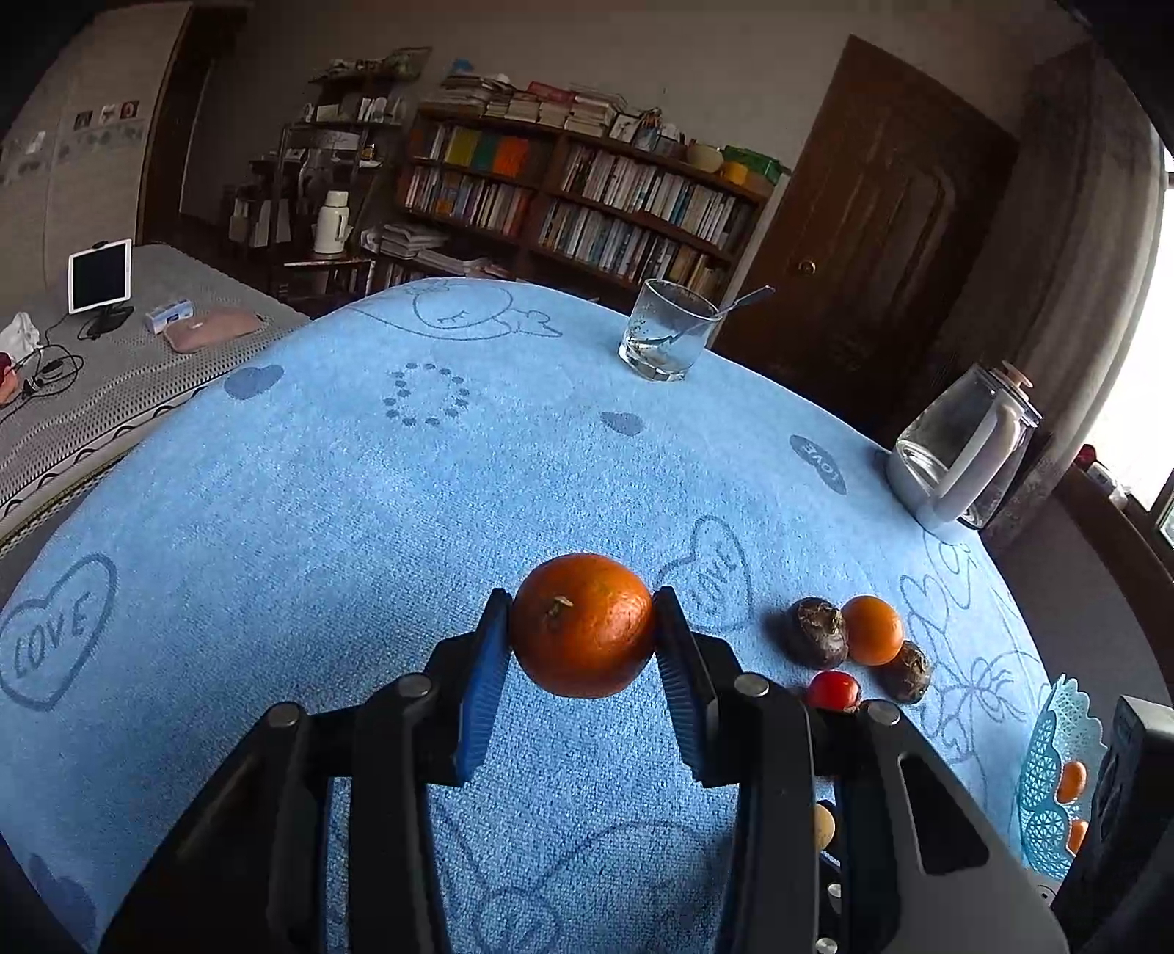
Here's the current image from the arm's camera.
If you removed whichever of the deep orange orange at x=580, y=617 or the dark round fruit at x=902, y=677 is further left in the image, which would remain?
The dark round fruit
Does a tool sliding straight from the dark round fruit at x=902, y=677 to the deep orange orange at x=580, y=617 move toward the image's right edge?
No
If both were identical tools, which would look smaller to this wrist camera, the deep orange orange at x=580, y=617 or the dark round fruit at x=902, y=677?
The dark round fruit
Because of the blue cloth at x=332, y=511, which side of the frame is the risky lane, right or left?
Left
